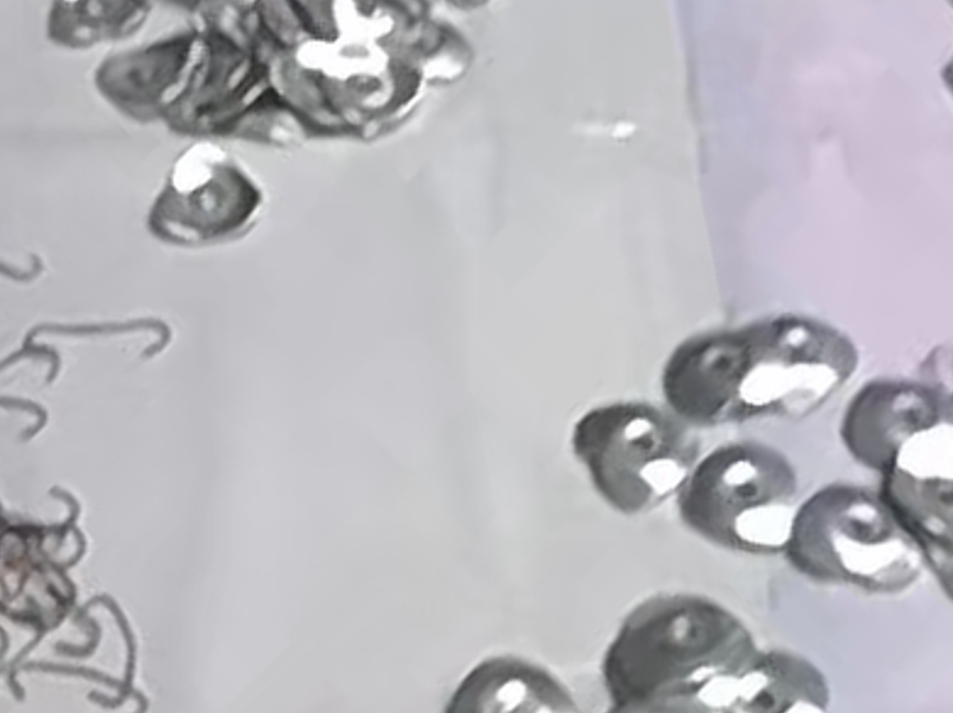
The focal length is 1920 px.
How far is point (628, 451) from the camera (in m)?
0.59
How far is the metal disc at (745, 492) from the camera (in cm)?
58.6
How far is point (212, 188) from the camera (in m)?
0.66
